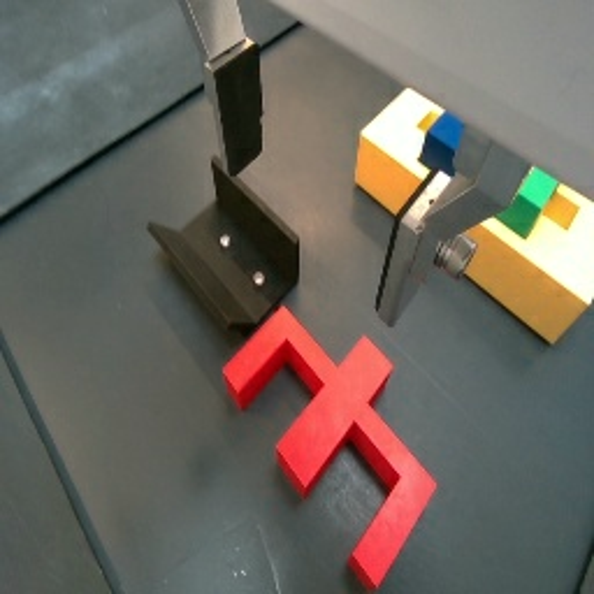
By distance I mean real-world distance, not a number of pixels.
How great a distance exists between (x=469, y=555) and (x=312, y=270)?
221mm

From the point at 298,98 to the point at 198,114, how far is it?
13.4 centimetres

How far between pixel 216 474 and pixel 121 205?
25.6 centimetres

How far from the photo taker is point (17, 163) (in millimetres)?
392

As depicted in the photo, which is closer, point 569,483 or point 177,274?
point 569,483

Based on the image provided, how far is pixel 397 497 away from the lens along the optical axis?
0.807 ft

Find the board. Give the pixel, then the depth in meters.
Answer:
[534, 279], 0.308 meters

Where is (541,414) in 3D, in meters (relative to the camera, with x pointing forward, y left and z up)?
(0.302, -0.212, -0.075)

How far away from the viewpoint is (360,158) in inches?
15.49

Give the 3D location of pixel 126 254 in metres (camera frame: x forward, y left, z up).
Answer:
(0.375, 0.170, 0.033)

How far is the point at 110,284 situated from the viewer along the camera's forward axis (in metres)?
0.358

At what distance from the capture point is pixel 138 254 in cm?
37.5

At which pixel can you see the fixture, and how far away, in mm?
[228,256], 366 mm

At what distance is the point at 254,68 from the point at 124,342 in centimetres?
24.4

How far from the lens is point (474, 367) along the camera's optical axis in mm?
320

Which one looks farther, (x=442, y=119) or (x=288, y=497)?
(x=442, y=119)

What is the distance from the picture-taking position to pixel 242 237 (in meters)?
0.376

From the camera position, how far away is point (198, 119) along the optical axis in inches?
18.50
